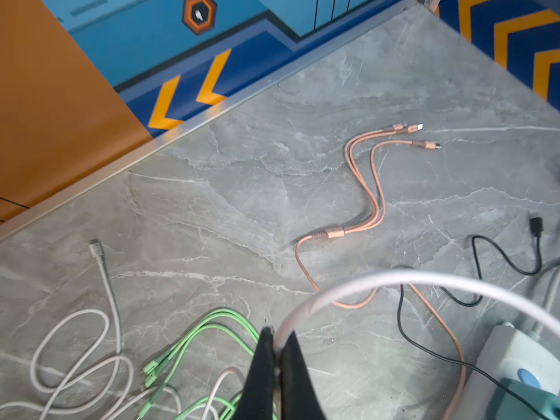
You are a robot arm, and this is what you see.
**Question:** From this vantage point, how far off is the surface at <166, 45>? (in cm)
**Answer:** It's 28.9 centimetres away.

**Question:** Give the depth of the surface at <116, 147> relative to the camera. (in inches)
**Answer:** It's about 14.1 inches away.

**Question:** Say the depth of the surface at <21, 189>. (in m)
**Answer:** That's 0.322 metres.

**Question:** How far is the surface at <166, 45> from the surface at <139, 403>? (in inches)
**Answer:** My estimate is 15.2 inches.

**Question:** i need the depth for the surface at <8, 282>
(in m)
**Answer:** About 0.294 metres.

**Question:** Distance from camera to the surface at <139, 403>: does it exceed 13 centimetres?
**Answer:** Yes.

